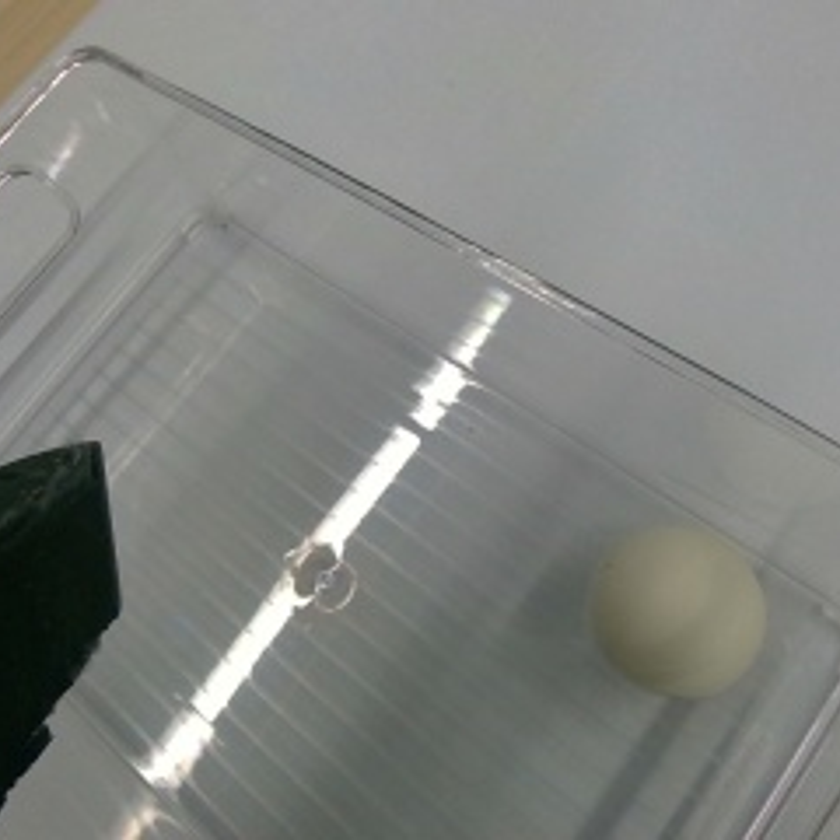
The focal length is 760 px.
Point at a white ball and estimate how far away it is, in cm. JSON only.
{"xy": [677, 589], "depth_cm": 16.7}
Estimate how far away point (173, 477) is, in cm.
24.4
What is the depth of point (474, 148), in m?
0.265
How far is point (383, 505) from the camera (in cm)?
22.8
